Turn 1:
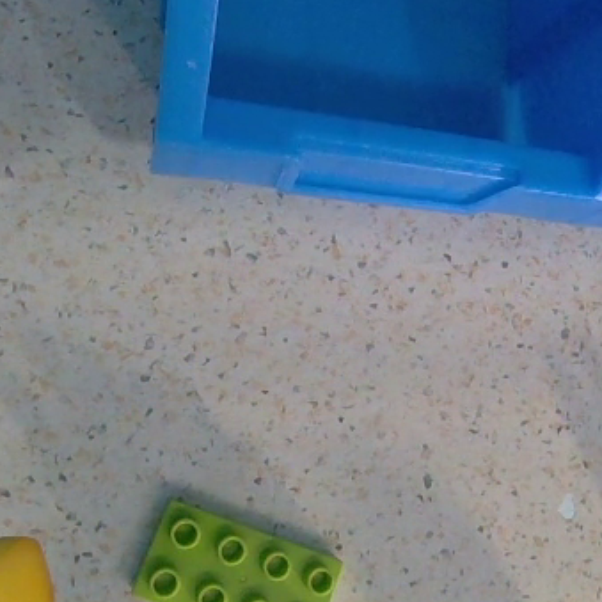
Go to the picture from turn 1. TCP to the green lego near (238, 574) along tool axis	9.5 centimeters
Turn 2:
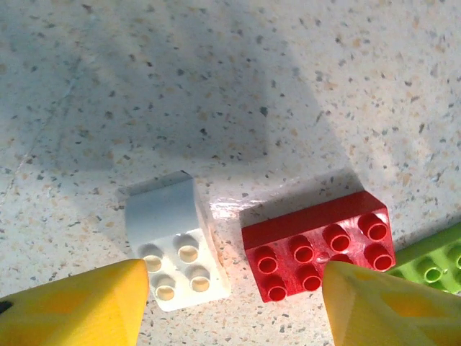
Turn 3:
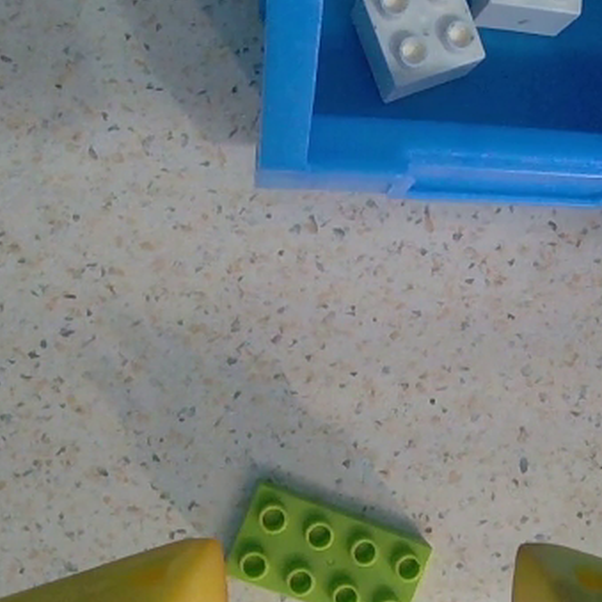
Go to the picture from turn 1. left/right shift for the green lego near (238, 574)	left by 4.2 centimeters
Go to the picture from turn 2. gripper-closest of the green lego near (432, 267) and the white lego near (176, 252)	the white lego
